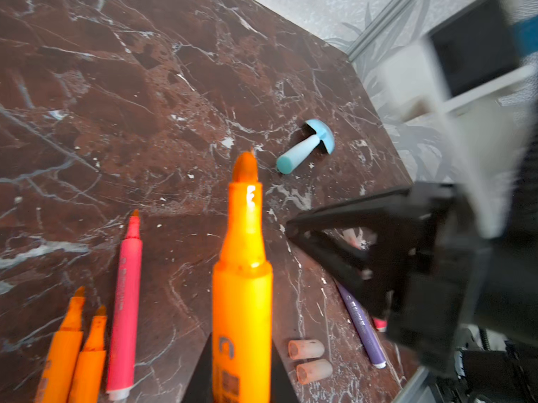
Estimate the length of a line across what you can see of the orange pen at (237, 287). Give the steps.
True size ≈ 1.4 cm
Edges: (212, 287), (272, 287)
Size in the image = 272 - 212 = 60 px
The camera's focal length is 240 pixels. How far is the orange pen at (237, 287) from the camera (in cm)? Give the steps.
Distance = focal length · true size / size in the image = 240 · 1.4 / 60 = 5.6 cm
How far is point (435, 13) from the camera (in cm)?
61.8
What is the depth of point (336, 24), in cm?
68.2
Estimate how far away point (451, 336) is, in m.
0.098
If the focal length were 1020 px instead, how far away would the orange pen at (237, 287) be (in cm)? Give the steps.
Distance = focal length · true size / size in the image = 1020 · 1.4 / 60 = 23.8 cm
